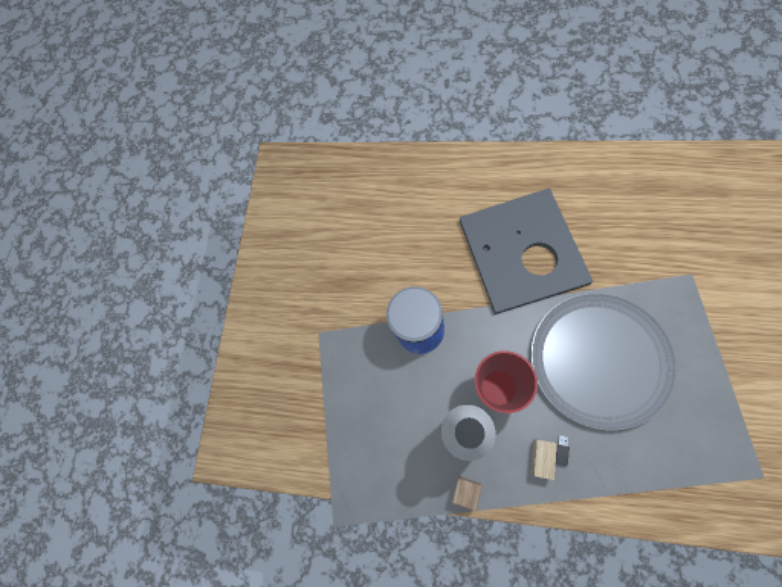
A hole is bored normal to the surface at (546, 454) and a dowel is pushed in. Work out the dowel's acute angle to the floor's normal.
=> Approx. 0°.
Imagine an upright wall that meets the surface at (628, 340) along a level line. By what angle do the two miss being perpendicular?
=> Approx. 0°.
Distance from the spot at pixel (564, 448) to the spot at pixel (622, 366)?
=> Approx. 14.3 cm.
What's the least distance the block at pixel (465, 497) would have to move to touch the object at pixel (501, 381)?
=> Approx. 10.1 cm.
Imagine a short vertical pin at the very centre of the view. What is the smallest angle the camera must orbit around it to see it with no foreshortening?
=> Approx. 71°.
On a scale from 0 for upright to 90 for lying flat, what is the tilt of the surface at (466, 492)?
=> Approx. 90°.
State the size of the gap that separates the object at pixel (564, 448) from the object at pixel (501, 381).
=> Approx. 7.3 cm.
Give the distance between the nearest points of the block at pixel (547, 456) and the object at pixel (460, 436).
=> Approx. 6.2 cm.
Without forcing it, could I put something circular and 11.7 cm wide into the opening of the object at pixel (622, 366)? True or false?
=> True.
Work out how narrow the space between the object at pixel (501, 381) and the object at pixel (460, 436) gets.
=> Approx. 0.9 cm.
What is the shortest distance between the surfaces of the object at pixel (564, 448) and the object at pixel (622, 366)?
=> Approx. 2.5 cm.
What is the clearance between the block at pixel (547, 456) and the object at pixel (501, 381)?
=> Approx. 5.2 cm.
